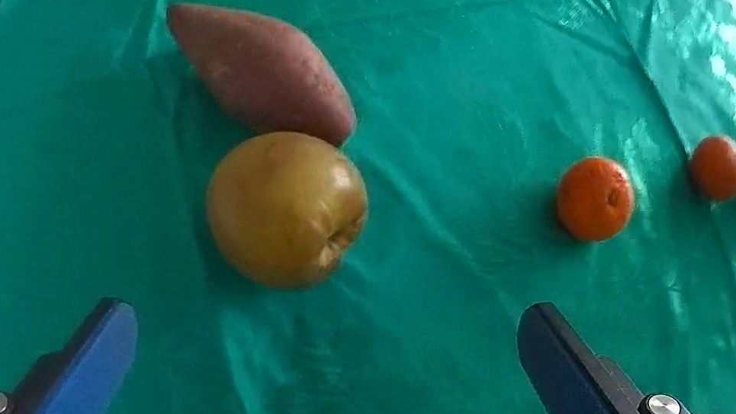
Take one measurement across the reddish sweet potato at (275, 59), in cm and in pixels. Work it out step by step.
Real span ≈ 3.9 cm
Edges: (219, 104), (306, 35)
Apparent span = √((306 − 219)² + (104 − 35)²) = 111 px
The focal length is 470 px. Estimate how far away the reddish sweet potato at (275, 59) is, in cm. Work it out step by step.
Distance = focal length × real span / apparent span = 470 × 3.9 / 111 = 16.5 cm
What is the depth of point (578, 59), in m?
0.207
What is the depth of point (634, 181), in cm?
18.3
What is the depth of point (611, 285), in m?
0.164
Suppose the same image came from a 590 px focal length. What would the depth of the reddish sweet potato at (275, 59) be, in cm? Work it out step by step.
Distance = focal length × real span / apparent span = 590 × 3.9 / 111 = 20.7 cm
